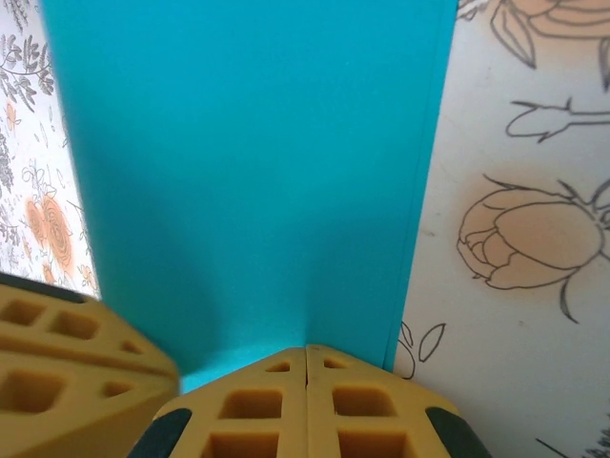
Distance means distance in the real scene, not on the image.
[INFO] point (157, 86)–point (501, 400) distance: 9.5 cm
[INFO] straight-line distance point (91, 322) to point (140, 303): 1.6 cm
[INFO] depth reading for point (501, 400): 6.4 cm
[INFO] foreground pick, point (110, 198) vs point (332, 377): point (332, 377)
